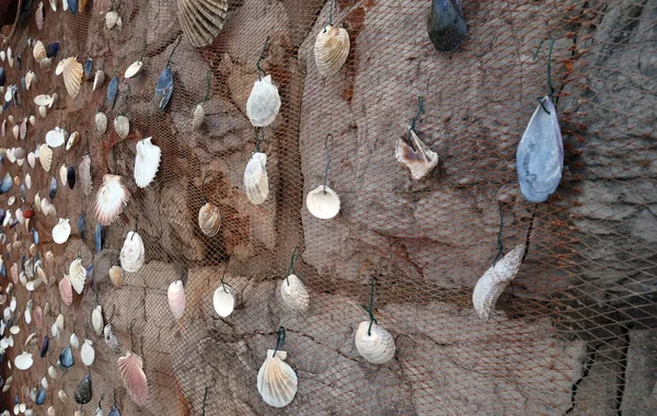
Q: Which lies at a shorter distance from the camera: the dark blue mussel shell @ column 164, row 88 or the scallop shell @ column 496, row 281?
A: the scallop shell
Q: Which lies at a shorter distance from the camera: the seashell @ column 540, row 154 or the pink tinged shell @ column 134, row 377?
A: the seashell
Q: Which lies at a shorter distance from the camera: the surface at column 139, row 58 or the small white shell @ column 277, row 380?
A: the small white shell @ column 277, row 380
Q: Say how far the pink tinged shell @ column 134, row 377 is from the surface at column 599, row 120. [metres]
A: Estimated: 0.522 m.
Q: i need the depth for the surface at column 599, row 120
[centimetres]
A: I'd estimate 37.0 cm.
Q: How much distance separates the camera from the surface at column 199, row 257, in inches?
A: Approximately 24.1 in.
